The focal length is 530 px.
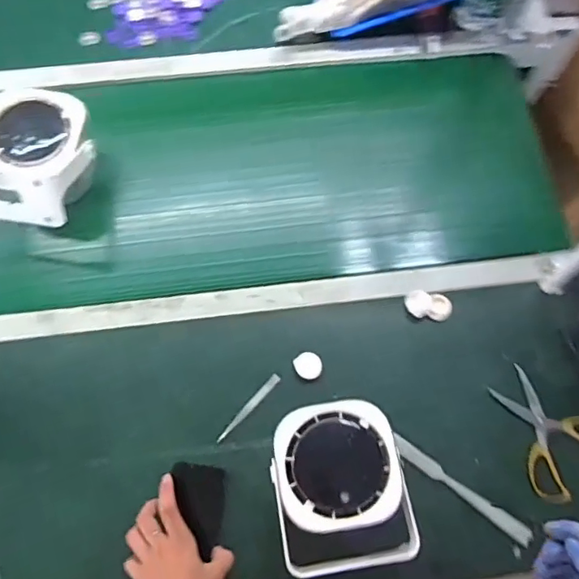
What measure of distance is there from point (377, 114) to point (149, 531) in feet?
2.808

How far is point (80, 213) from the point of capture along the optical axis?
91.9cm

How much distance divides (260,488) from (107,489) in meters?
0.205

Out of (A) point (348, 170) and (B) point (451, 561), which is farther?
(A) point (348, 170)

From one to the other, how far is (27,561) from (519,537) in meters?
0.631

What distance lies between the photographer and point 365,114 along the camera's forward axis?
3.556 feet

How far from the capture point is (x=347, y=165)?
112.4cm

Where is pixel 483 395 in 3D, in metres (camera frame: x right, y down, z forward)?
(0.280, 0.154, 0.760)

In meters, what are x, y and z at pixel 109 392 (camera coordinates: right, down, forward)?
(-0.248, 0.142, 0.723)

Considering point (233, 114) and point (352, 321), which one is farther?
point (233, 114)

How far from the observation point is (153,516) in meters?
0.630

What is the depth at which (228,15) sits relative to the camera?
99.8 centimetres

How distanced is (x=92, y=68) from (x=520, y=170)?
2.589 ft

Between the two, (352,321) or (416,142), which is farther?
(416,142)

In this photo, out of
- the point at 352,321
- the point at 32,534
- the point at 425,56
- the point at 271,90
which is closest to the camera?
the point at 32,534

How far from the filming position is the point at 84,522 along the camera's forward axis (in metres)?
0.678

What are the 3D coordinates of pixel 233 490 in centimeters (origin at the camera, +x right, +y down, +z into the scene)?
(-7.6, 27.2, 70.5)

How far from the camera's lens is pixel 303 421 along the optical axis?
2.087 ft

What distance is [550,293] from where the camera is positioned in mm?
823

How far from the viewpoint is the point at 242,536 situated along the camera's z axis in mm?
695

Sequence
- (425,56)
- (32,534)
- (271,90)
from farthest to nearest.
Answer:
(271,90), (425,56), (32,534)

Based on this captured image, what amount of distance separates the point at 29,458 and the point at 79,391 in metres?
0.106

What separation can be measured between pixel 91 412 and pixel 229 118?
2.194 ft
